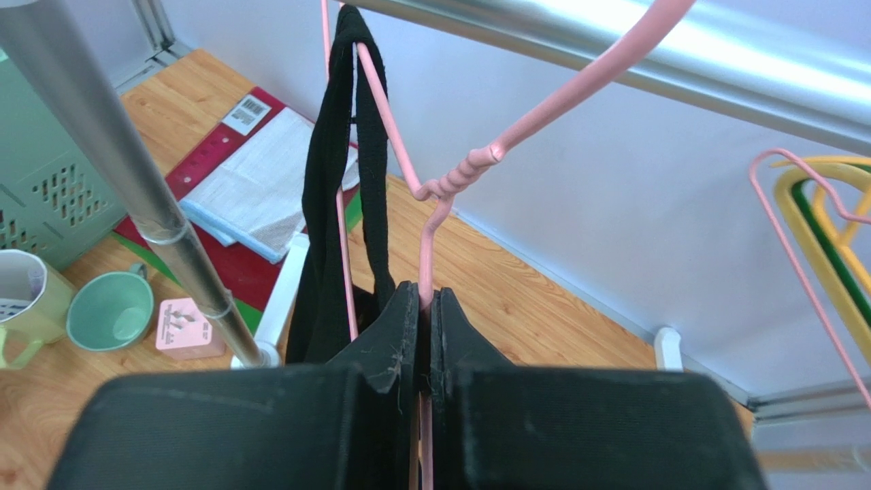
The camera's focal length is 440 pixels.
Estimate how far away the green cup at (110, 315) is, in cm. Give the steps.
True size ≈ 9.1 cm
Edge pixels: (99, 276), (120, 348)
Size in pixels = sqrt((120 - 99)^2 + (348 - 276)^2) = 75 px
Distance = focal length * true size / size in pixels = 440 * 9.1 / 75 = 53.4 cm
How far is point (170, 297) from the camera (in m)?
0.58
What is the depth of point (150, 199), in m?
0.19
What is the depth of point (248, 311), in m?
0.59
